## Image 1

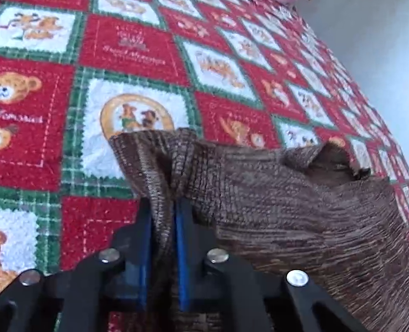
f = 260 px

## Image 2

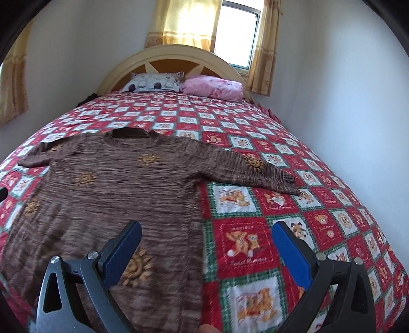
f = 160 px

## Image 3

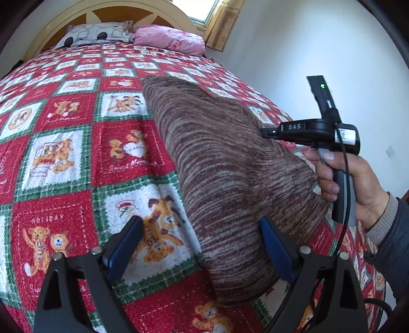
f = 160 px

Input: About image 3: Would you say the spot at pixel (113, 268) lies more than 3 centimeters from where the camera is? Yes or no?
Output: yes
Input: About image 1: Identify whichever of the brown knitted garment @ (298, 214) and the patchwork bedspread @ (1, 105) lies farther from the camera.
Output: the brown knitted garment
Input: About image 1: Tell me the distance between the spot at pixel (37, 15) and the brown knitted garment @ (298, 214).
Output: approximately 27.6 centimeters
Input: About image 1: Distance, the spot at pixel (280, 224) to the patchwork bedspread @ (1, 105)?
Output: approximately 18.7 centimeters
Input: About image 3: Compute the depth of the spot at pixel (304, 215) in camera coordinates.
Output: approximately 15.2 centimeters
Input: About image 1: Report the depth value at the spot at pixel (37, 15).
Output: approximately 17.1 centimeters
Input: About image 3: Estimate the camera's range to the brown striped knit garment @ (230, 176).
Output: approximately 12.1 centimeters
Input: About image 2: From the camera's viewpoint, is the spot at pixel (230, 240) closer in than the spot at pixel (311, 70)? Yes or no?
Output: yes
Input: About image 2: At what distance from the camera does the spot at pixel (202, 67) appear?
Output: approximately 143.7 centimeters
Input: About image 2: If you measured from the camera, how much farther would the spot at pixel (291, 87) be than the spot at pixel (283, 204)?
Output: approximately 137.2 centimeters
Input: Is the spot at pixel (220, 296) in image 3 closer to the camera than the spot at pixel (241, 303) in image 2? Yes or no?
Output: yes
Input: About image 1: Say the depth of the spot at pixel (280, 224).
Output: approximately 15.9 centimeters
